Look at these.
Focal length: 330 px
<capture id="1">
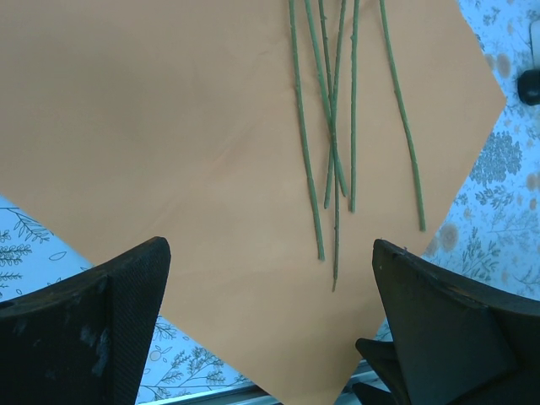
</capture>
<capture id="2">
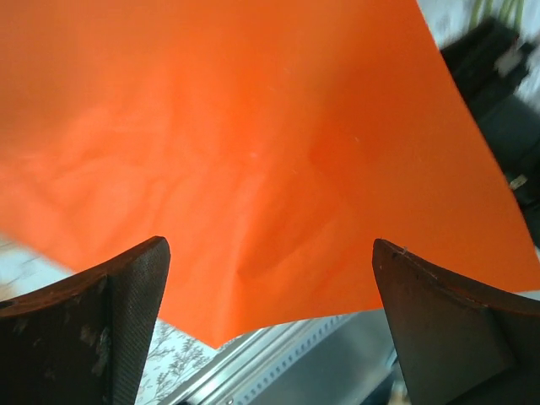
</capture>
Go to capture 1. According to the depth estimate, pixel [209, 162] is 302mm from the camera.
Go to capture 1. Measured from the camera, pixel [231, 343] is 311mm away.
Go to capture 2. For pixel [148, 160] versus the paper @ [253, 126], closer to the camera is pixel [148, 160].
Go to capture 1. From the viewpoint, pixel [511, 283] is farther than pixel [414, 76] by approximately 104mm.
